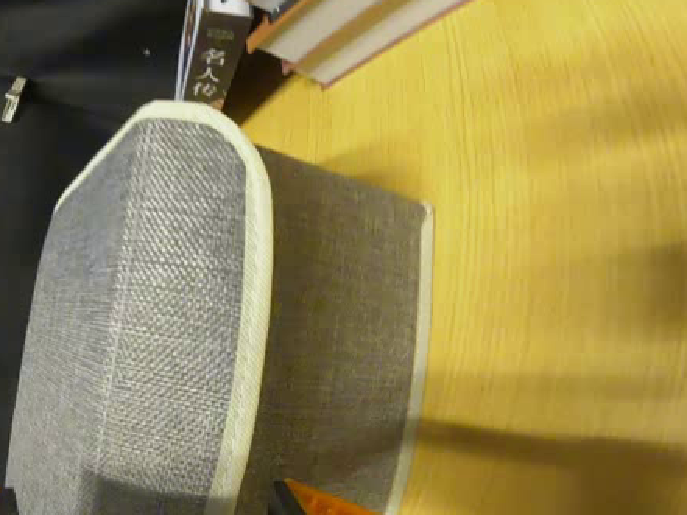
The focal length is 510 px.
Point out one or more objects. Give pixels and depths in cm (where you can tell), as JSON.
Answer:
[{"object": "yellow wooden table", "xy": [616, 220]}, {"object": "grey fabric storage box", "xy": [211, 360], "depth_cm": 15.7}]

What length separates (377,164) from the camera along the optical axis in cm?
35.5

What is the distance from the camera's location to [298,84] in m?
0.448

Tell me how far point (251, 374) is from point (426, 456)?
160 millimetres

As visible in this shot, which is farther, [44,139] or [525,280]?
[44,139]

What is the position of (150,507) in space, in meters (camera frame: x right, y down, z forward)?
(-0.057, 0.097, 0.142)

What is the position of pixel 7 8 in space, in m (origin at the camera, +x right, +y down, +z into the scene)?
(-0.541, -0.540, 0.668)

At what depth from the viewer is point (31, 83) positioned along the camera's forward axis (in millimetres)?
880

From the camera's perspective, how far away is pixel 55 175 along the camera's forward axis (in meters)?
0.922

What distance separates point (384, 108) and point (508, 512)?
0.987 feet

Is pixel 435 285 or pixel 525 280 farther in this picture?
pixel 435 285

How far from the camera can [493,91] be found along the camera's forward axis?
28.6 cm

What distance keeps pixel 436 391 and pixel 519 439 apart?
6.3cm

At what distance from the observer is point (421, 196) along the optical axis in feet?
1.051

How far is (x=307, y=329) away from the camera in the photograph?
0.722ft

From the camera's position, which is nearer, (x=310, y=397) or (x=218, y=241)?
(x=218, y=241)

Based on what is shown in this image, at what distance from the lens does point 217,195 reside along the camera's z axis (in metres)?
0.166

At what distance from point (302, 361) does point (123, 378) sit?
0.085m
